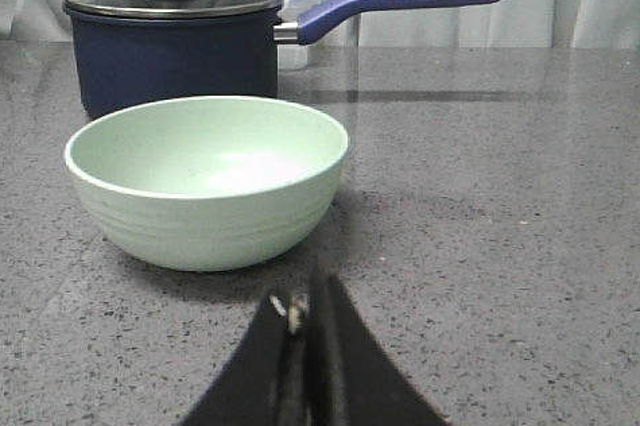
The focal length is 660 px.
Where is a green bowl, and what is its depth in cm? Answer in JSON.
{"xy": [208, 181], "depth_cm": 38.0}
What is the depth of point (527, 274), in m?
0.31
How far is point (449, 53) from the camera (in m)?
0.72
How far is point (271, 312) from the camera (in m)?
0.10
